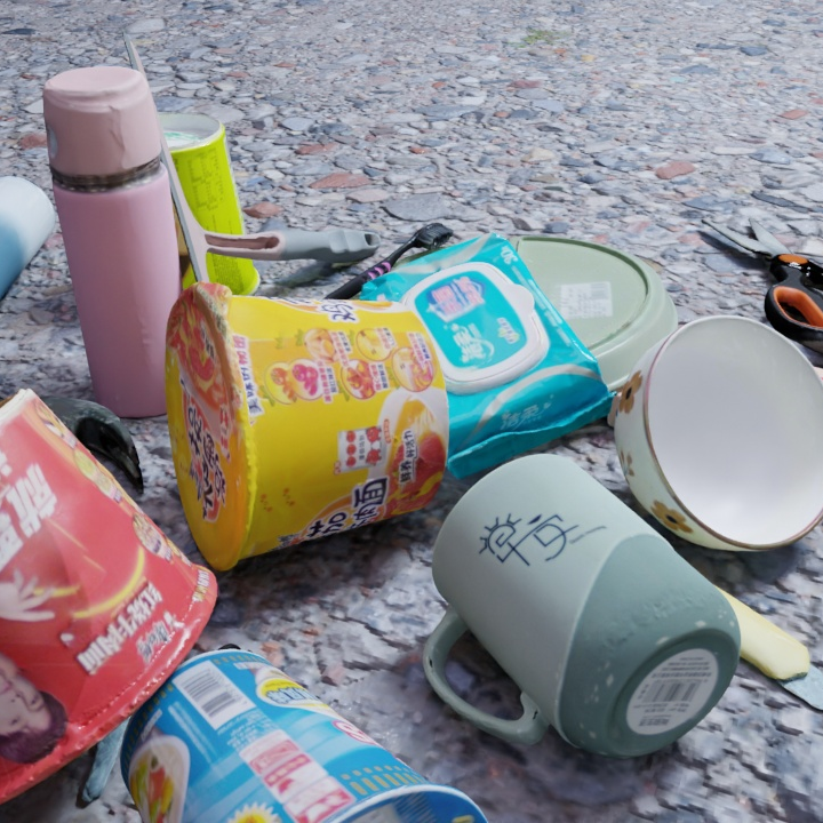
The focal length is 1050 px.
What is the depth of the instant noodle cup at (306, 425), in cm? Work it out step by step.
Opposite edges: (215, 283), (215, 570)
True span parallel to the image plane ≈ 14.2 cm
Apparent span = 570 - 283 = 287 px
Distance from the camera = focal length · true span / apparent span = 1050 · 14.2 / 287 = 52.0 cm
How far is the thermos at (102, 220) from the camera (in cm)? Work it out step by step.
Opposite edges: (90, 68), (150, 416)
True span parallel to the image plane ≈ 20.9 cm
Apparent span = √((150 - 90)² + (416 - 68)²) = 353 px
Distance from the camera = focal length · true span / apparent span = 1050 · 20.9 / 353 = 62.2 cm
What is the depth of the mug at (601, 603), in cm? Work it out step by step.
Opposite edges: (425, 645), (740, 643)
True span parallel to the image plane ≈ 12.9 cm
Apparent span = √((740 - 425)² + (645 - 643)²) = 315 px
Distance from the camera = focal length · true span / apparent span = 1050 · 12.9 / 315 = 43.0 cm
